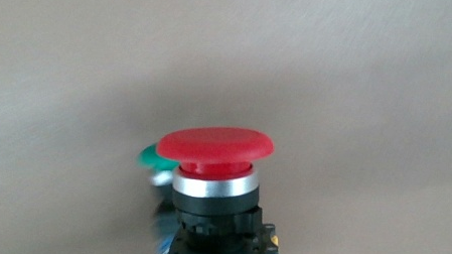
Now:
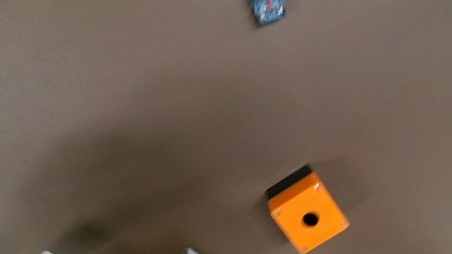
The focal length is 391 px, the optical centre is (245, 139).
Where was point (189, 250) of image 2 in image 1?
out of view
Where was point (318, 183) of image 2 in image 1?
out of view
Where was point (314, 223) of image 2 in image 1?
out of view
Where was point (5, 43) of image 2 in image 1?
out of view
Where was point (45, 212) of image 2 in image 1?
out of view
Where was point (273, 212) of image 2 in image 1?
out of view
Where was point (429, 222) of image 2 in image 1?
out of view
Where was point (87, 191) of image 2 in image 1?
out of view
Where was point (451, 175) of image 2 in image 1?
out of view
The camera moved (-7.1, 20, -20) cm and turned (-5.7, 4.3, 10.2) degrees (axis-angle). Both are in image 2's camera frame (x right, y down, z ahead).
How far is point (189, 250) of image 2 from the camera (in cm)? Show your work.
In image 1: out of view, so can't triangulate
Depth by eye ~ 55.8 cm
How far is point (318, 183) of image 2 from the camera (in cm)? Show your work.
In image 1: out of view, so can't triangulate
Depth by eye ~ 48.2 cm
